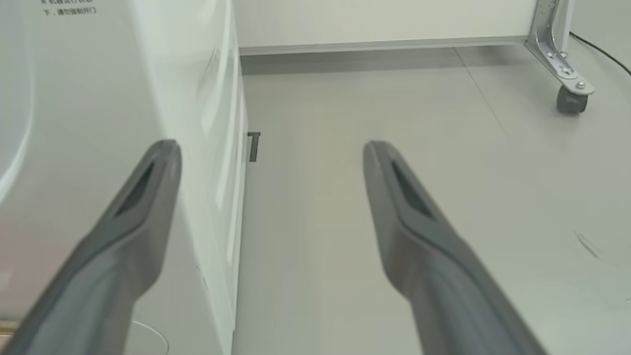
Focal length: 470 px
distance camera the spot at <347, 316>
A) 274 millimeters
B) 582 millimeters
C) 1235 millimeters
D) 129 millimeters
B
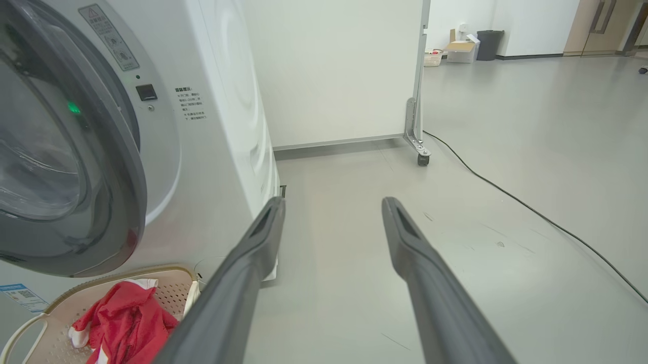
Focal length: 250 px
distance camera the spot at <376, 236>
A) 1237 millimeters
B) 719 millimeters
B
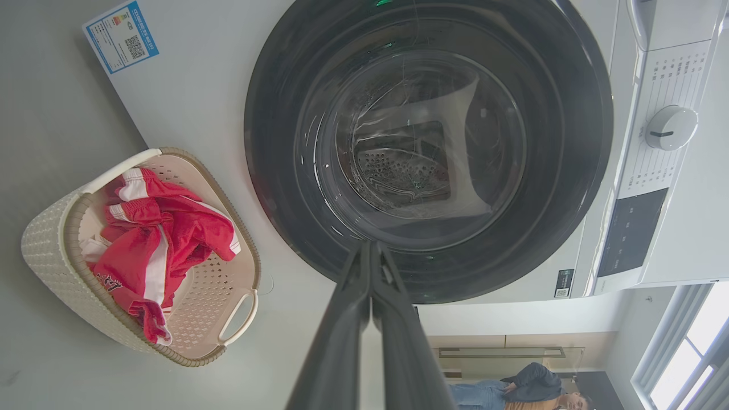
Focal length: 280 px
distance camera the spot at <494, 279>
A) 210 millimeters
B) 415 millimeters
B
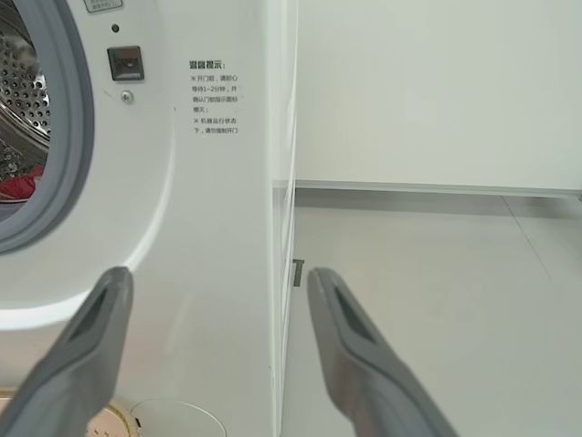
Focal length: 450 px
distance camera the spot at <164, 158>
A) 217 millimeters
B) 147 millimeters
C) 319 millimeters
C
